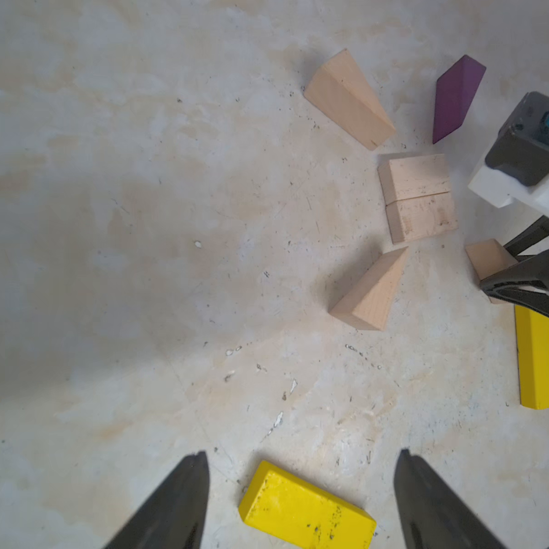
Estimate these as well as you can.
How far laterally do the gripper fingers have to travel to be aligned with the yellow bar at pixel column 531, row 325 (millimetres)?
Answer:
217 to the right
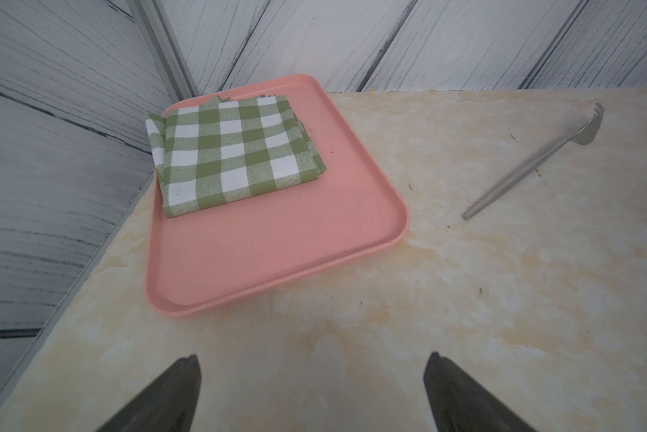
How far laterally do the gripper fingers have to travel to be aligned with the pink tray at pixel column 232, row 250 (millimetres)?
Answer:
59 to the left
